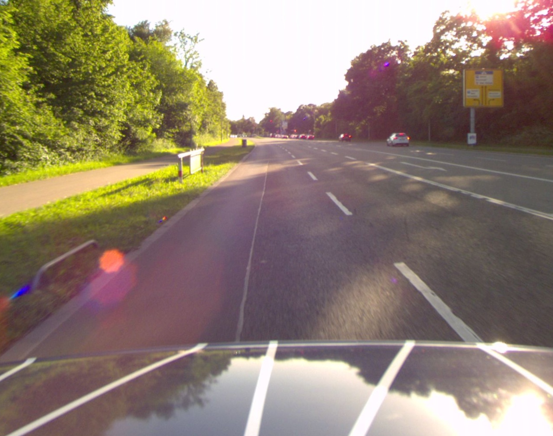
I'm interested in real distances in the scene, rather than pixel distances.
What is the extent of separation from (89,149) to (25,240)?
12.8 m

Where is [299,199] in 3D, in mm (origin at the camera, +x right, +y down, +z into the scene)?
(580, -524, 10581)

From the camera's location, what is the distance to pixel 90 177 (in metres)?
15.2

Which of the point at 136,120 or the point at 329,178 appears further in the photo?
the point at 136,120

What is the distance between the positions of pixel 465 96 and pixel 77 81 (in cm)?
3453

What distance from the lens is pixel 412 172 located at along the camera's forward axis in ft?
52.3

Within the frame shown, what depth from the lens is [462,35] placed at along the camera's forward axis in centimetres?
4630

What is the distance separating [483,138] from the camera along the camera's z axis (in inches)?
1541

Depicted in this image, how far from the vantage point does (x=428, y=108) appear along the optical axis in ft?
151

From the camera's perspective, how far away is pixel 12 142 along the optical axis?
13.1 m

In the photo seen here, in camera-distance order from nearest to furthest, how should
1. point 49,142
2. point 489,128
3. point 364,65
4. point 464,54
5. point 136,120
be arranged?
point 49,142 < point 136,120 < point 489,128 < point 464,54 < point 364,65

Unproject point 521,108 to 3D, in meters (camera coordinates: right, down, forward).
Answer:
(20.37, -9.08, 32.61)

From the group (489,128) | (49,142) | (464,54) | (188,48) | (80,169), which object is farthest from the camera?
(188,48)

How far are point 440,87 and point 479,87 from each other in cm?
1670

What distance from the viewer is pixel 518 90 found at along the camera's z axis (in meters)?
32.8

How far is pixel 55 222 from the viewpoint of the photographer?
7.78 meters

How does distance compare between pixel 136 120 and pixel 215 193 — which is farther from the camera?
pixel 136 120

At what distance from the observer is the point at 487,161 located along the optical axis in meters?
20.4

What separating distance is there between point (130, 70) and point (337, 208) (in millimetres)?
17910

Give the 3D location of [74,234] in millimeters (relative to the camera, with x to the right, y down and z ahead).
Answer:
(-3286, 233, 6716)

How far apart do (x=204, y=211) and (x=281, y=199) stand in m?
2.34

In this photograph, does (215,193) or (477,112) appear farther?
(477,112)

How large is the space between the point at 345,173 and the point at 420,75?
4270 centimetres
